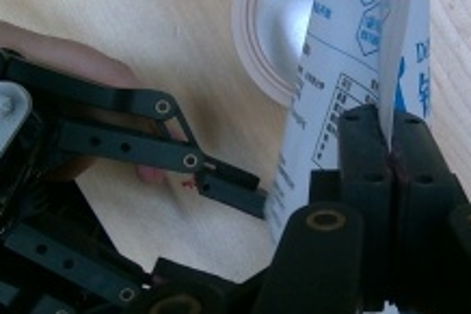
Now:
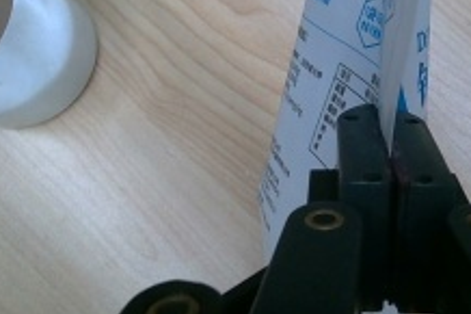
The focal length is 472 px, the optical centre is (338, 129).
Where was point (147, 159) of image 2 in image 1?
hidden
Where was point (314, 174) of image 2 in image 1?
on the gripper
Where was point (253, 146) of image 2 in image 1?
out of view
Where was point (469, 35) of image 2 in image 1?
out of view
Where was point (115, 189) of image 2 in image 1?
hidden
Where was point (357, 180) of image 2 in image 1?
on the gripper
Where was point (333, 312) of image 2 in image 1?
on the gripper
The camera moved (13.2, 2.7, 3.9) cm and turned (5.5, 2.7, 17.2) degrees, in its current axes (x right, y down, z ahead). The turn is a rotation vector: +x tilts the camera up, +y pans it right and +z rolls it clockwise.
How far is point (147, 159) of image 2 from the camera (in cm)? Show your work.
In image 1: hidden, so can't triangulate
Estimated depth ≈ 23.9 cm
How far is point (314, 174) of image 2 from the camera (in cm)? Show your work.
In image 1: it moves with the camera, so can't triangulate
Estimated depth ≈ 9.5 cm
